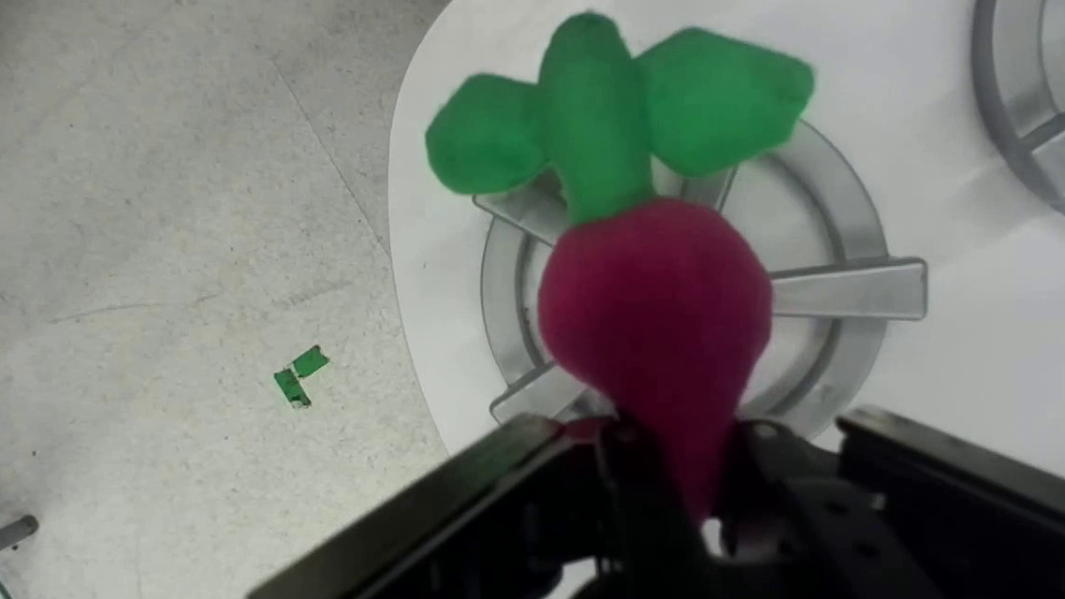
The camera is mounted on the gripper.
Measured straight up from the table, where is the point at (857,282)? 18 millimetres
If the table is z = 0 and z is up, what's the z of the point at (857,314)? 17 millimetres
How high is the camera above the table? 236 millimetres
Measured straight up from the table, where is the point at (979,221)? 0 millimetres
